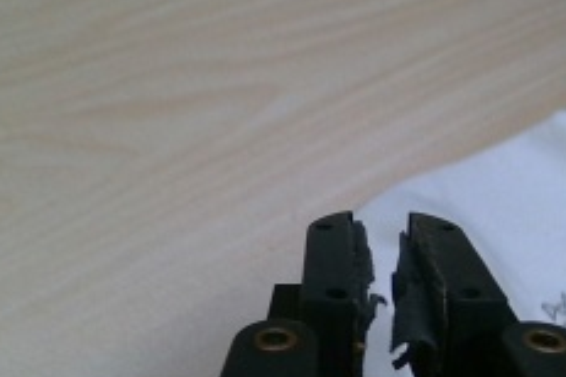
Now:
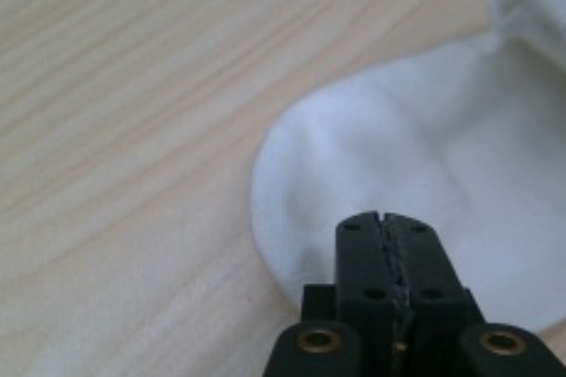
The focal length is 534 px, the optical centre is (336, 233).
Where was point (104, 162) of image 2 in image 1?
[316, 14]
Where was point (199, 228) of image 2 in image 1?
[375, 60]
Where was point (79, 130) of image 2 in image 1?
out of view
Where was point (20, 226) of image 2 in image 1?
[263, 35]
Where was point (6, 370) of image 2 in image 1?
[254, 102]
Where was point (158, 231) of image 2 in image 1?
[349, 55]
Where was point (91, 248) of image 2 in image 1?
[308, 55]
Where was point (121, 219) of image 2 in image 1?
[326, 44]
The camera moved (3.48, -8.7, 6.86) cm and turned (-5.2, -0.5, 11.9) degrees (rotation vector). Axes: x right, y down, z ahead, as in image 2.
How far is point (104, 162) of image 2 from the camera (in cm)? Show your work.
In image 1: (316, 14)
Lens distortion: small
With the camera's turn undone = (316, 14) rotated by (5.2, 0.5, -11.9) degrees = (268, -36)
Disparity in y = -36 - 162 = -198 px
Pixels from centre = -36 - 233 = -269 px
Depth = (focal length * move down - pixels from centre * move ahead) / disparity = (534 * (-8.7) - (-269) * 6.86) / (-198) = (-4645.8 - (-1845.34)) / (-198) = -2800.46 / (-198) = 14.1 cm
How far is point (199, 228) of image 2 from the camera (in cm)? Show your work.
In image 1: (375, 60)
Lens distortion: small
With the camera's turn undone = (375, 60) rotated by (5.2, 0.5, -11.9) degrees = (338, 0)
Disparity in y = 0 - 228 = -228 px
Pixels from centre = 0 - 233 = -233 px
Depth = (focal length * move down - pixels from centre * move ahead) / disparity = (534 * (-8.7) - (-233) * 6.86) / (-228) = (-4645.8 - (-1598.38)) / (-228) = -3047.42 / (-228) = 13.4 cm
